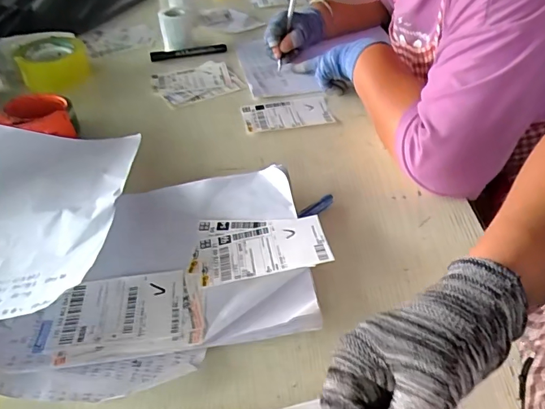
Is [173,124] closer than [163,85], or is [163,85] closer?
[173,124]

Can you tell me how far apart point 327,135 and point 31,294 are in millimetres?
406

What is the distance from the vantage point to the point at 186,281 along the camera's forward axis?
1.432 ft

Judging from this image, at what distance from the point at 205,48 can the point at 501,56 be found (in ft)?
1.62

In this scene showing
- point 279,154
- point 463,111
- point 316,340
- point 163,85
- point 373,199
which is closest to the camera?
point 316,340

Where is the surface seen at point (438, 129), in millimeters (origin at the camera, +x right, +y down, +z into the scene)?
(170, -77, 457)

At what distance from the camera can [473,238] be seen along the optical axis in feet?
1.56

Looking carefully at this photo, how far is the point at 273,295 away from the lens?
1.357 feet

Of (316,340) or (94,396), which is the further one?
(316,340)

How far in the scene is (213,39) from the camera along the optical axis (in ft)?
2.69

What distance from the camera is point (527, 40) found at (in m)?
0.41

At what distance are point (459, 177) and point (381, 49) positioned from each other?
22.6cm

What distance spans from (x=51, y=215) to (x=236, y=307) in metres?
0.22

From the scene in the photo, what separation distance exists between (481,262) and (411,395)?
86 millimetres

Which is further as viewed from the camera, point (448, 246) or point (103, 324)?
point (448, 246)

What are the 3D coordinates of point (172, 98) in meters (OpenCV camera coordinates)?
(-0.151, -0.161, 0.676)

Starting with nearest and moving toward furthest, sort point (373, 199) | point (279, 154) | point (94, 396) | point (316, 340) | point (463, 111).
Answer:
point (94, 396)
point (316, 340)
point (463, 111)
point (373, 199)
point (279, 154)

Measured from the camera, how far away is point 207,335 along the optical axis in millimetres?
390

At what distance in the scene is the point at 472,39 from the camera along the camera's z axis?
43.2cm

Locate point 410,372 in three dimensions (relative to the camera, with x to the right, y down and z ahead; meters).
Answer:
(0.063, 0.076, 0.202)

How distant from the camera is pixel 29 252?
0.42 meters

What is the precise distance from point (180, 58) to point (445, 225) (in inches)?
19.89

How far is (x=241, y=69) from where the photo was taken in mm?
741
